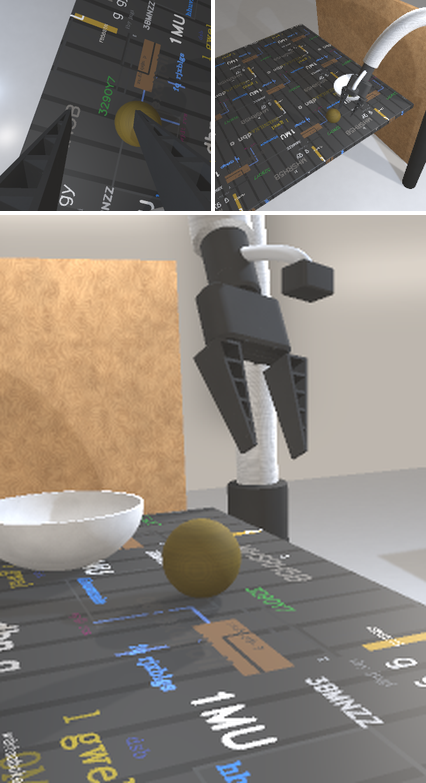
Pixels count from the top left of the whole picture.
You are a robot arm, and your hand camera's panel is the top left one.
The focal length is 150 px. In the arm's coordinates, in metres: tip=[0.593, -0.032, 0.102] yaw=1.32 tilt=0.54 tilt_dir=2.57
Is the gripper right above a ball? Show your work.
Ball: pixel (127, 120)
Spot straight below the gripper: (84, 114)
Error right in the image ≈ 0.051 m
Error up in the image ≈ -0.006 m
Image right, in the arm's axes = (cos(yaw), sin(yaw)) = (cos(1.32), sin(1.32)) = (0.248, 0.969)
Image up, in the arm's axes = (-sin(yaw), cos(yaw)) = (-0.969, 0.248)
Move = error right * image right + error up * image up = 0.051 * (0.248, 0.969) + (-0.006) * (-0.969, 0.248) = (0.018, 0.048) m
New position = tip + move = (0.593, -0.032) + (0.018, 0.048) = (0.611, 0.016) m
Distance to move = sqrt(0.018^2 + 0.048^2) = 0.051 m
Lined up (within 0.02 m)? 0.051 >= 0.02, so no
